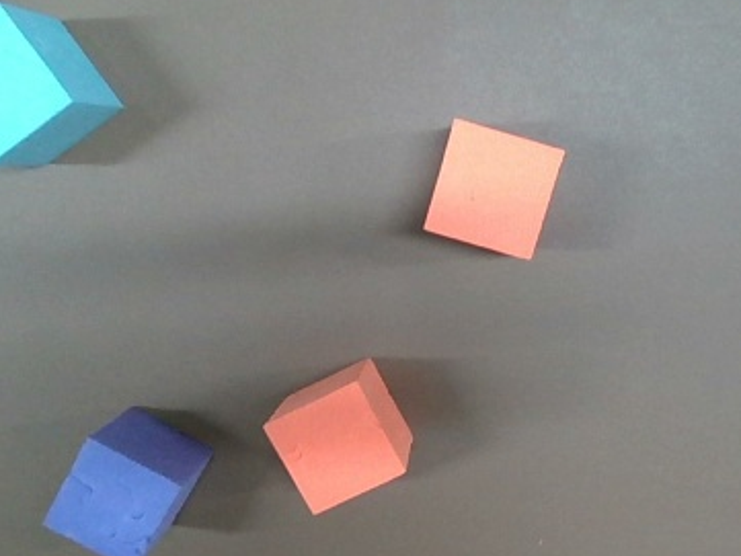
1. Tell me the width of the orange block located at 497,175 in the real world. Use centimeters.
5.7 cm
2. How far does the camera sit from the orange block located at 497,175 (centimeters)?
40.6 cm
